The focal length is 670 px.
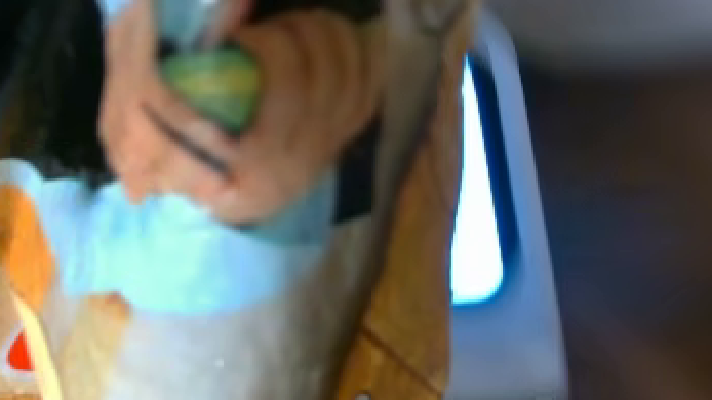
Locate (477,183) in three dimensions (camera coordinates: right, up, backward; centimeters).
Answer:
(3.6, 0.5, -21.7)

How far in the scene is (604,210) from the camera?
0.275 metres

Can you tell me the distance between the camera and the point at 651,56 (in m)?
0.298

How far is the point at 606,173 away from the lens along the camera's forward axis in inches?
11.06

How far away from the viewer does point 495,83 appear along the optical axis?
0.218m

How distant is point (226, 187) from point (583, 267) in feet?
0.787

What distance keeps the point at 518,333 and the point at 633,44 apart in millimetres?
154

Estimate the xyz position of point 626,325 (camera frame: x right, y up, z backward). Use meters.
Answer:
(0.094, -0.045, -0.256)

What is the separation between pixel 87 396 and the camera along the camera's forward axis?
0.051 metres

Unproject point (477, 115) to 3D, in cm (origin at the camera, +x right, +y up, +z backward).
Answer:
(3.6, 2.6, -21.9)

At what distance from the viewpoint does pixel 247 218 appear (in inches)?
1.90

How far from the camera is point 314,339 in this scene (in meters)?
0.053

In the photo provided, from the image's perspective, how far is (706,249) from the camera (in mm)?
261

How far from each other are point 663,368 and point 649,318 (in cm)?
1.7

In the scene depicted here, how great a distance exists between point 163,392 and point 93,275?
1.1 cm

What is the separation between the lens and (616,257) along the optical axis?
26.7 cm

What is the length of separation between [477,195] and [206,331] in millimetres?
174
